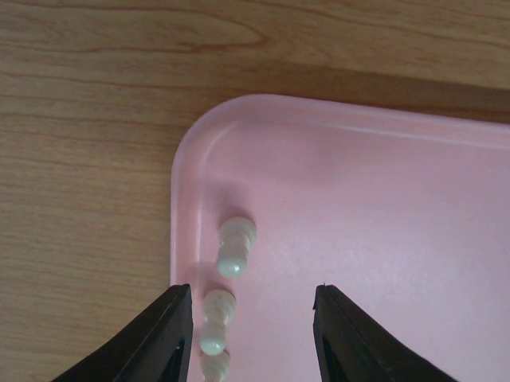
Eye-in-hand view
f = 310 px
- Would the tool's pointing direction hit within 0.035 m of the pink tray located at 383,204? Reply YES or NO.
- NO.
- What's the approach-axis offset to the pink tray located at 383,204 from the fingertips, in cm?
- ~4.1 cm.
